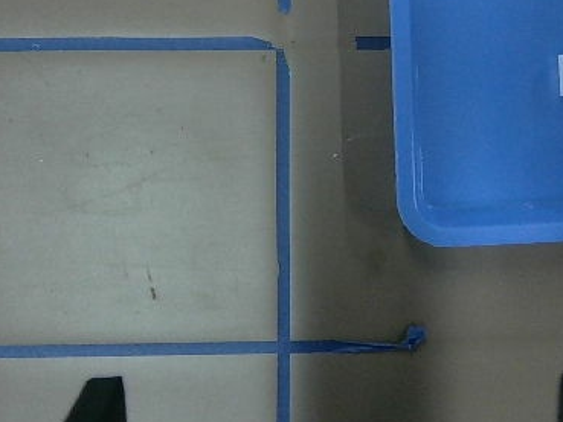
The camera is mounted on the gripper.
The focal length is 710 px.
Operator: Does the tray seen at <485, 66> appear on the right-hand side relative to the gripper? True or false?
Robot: True.
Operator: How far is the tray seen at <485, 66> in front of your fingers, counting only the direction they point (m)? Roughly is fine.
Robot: 0.39
